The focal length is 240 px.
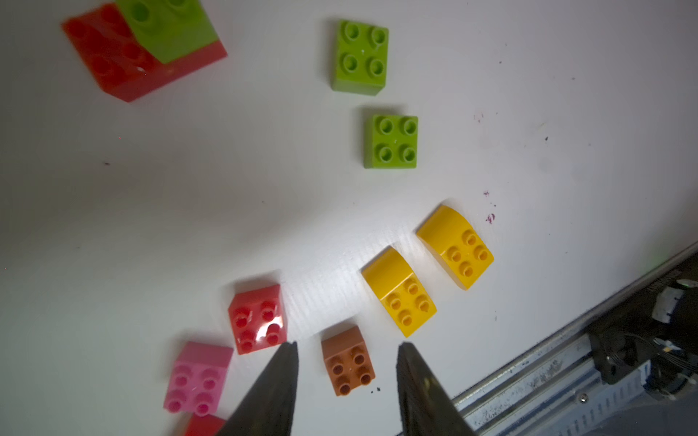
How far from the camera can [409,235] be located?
19.2 centimetres

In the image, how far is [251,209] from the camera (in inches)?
6.42

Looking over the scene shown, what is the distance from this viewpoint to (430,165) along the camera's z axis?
0.612 feet

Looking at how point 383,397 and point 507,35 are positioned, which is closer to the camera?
point 507,35

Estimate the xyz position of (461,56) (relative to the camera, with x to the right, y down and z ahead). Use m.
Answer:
(0.083, -0.111, 0.179)

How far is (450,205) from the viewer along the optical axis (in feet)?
0.641

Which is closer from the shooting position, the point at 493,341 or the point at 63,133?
the point at 63,133

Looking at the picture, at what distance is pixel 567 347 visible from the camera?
0.247m

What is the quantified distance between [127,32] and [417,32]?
0.170 metres

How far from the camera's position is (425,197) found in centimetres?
19.0

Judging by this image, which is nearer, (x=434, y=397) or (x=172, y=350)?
(x=434, y=397)

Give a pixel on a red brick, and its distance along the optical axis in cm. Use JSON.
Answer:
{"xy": [112, 68], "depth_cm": 12.3}

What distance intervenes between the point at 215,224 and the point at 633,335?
389 millimetres

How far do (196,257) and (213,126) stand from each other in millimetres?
80

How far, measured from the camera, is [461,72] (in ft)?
0.592

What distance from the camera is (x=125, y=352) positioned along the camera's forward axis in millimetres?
160

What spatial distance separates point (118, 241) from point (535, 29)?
32.6 cm

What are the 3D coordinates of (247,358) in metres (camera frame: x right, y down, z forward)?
(-0.073, 0.097, 0.178)
